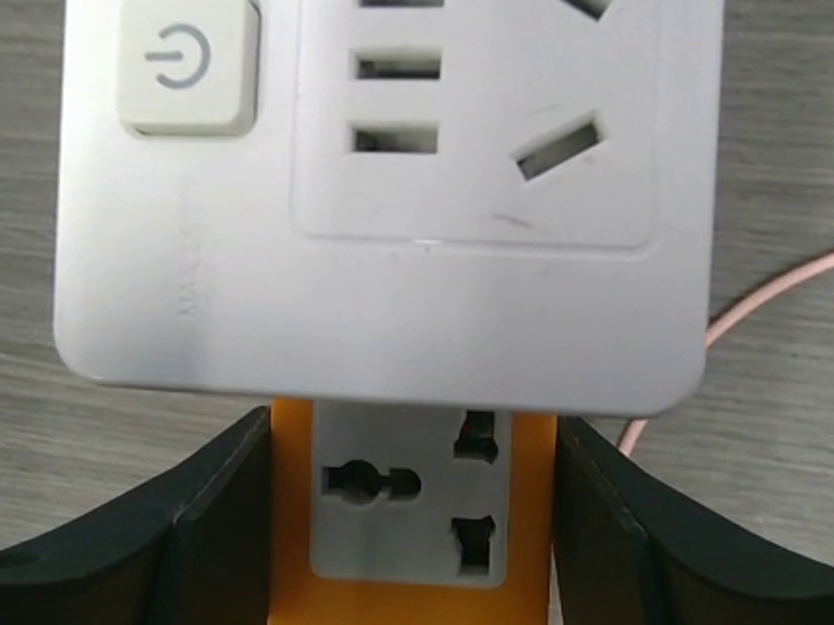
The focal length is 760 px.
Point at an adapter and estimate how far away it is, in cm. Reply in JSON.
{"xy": [387, 122], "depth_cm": 8.4}
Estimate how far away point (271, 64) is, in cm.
8.6
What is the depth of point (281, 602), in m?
0.125
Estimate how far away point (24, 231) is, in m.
0.213
